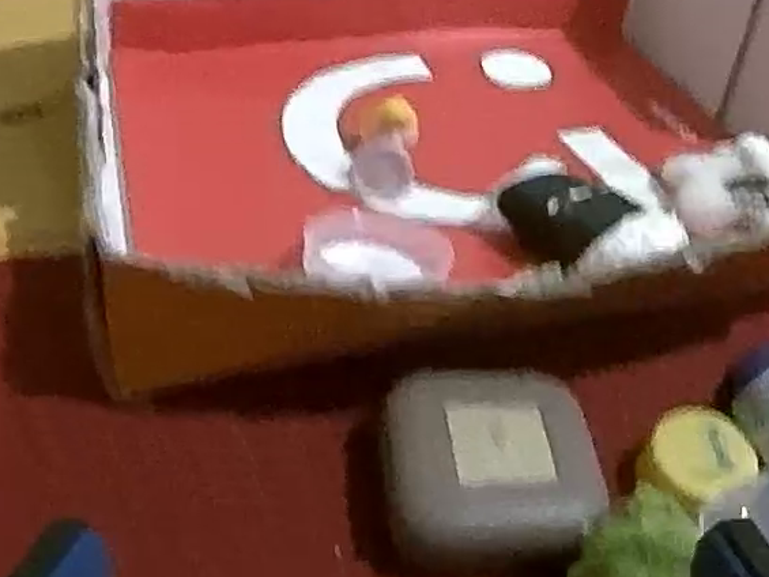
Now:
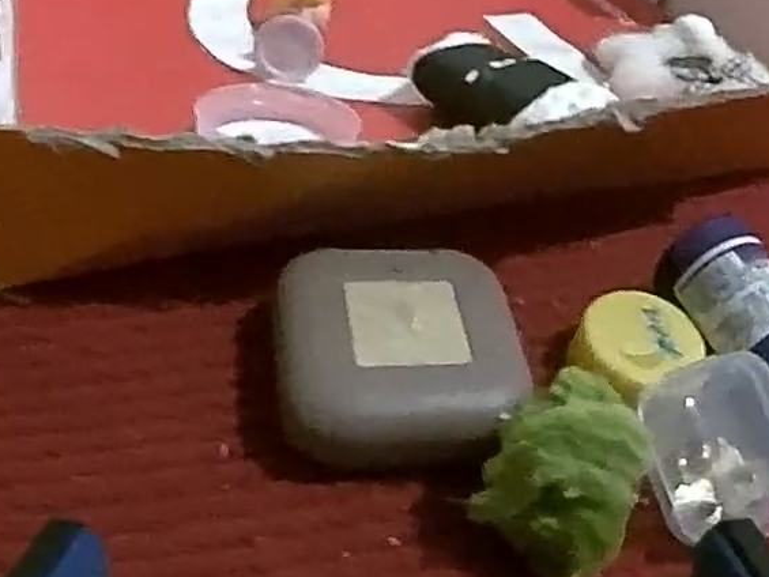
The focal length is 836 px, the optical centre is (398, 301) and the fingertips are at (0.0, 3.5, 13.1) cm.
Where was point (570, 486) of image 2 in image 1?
out of view
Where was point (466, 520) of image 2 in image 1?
out of view
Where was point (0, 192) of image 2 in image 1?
[136, 319]
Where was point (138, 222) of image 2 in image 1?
[262, 347]
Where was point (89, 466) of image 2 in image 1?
[213, 564]
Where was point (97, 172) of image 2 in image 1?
[229, 307]
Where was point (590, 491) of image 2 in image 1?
out of view
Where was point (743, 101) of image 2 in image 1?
out of view
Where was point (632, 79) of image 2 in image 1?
[696, 204]
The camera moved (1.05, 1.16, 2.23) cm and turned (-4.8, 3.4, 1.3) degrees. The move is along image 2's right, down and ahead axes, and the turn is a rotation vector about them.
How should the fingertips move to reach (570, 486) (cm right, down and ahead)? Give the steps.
Match in image 1: out of view, so can't triangulate
Depth ≈ 13.1 cm
Right of the camera = (x - centre x) * depth / focal length = (570 - 398) * 13.1 / 836 = 2.7 cm
Down from the camera = (y - centre y) * depth / focal length = (486 - 301) * 13.1 / 836 = 2.9 cm
Offset = (right, down, depth) - fingertips = (2.7, 2.9, 13.1) - (0.0, 3.5, 13.1) = (2.7, -0.6, 0.0) cm
Would the fingertips close on that exact spot? maybe
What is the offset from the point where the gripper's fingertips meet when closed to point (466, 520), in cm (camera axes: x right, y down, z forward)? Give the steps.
Match in image 1: out of view, so can't triangulate
Depth ≈ 15.3 cm
Right of the camera = (x - centre x) * depth / focal length = (466 - 398) * 15.3 / 836 = 1.2 cm
Down from the camera = (y - centre y) * depth / focal length = (520 - 301) * 15.3 / 836 = 4.0 cm
Offset = (right, down, depth) - fingertips = (1.2, 4.0, 15.3) - (0.0, 3.5, 13.1) = (1.2, 0.5, 2.2) cm
Would the fingertips close on that exact spot? no
